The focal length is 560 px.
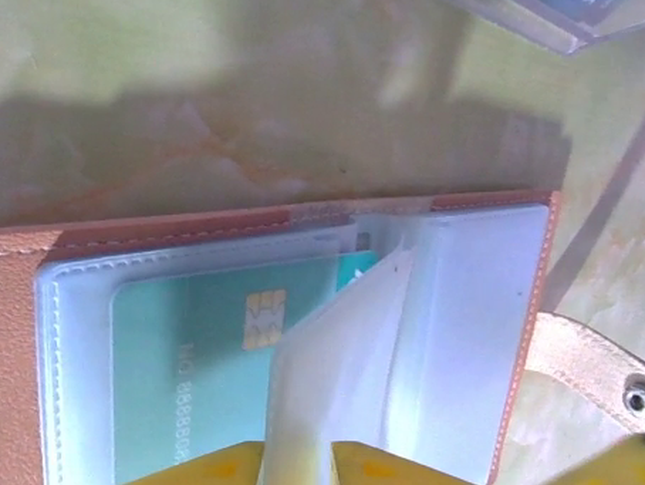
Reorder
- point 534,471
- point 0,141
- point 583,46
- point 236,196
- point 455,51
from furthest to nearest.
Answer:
point 534,471 → point 583,46 → point 455,51 → point 236,196 → point 0,141

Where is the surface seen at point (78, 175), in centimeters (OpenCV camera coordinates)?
(-3.7, -1.0, 8.3)

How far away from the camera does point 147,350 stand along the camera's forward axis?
8.7 cm

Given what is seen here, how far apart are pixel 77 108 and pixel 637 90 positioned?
0.610ft

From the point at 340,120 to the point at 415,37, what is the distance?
0.026m

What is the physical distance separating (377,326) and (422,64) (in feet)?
0.189

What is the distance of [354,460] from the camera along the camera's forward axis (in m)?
0.081

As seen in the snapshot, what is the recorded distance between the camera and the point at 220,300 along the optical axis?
9.3 cm

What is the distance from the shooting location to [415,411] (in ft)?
0.457

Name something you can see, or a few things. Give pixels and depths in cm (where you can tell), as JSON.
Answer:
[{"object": "teal chip card", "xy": [193, 359], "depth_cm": 9.2}, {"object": "clear sleeve", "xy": [335, 359]}]

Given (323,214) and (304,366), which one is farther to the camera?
(323,214)

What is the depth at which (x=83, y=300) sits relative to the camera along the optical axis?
0.078 metres

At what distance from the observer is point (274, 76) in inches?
3.95

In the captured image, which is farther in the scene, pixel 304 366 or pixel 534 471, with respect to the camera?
pixel 534 471

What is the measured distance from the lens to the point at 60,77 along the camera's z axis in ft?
0.254

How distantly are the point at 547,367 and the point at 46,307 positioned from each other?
0.525ft

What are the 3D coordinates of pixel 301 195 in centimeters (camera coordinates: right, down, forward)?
(-0.4, -0.9, 11.2)

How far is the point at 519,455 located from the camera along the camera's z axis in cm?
21.8
